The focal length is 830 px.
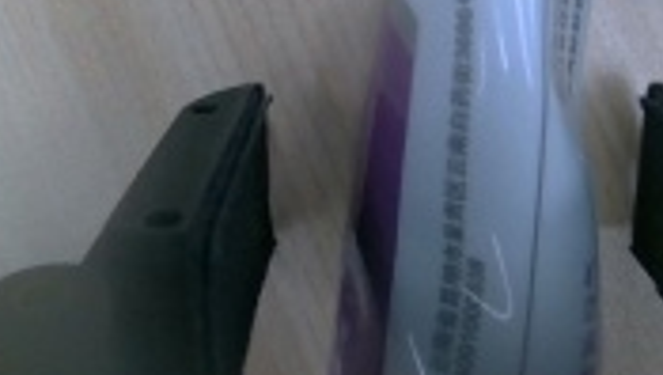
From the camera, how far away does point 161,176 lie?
0.078 meters

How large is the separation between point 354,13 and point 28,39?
1.72 inches

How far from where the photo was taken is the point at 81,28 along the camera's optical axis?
0.110 m

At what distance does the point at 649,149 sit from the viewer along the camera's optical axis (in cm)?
8.8

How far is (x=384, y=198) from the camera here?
7.5 centimetres

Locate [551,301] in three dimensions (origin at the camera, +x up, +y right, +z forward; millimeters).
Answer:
(-10, 19, 73)

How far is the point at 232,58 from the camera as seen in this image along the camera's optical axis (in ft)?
0.363

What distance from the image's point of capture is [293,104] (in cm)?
11.2

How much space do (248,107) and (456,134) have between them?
0.027 metres

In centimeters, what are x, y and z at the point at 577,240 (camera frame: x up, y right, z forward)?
(-0.5, 2.2, 7.2)

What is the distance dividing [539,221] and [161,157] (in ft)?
0.121

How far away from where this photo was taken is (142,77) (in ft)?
0.366

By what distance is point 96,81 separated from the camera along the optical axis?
11.2 cm

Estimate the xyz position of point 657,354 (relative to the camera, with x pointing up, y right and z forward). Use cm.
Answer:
(-2.4, 4.7, 11.9)

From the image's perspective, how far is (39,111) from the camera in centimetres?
11.3

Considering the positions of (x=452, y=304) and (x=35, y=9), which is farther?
(x=35, y=9)

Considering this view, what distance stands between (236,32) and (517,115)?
51mm

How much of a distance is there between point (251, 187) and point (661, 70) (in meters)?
0.060
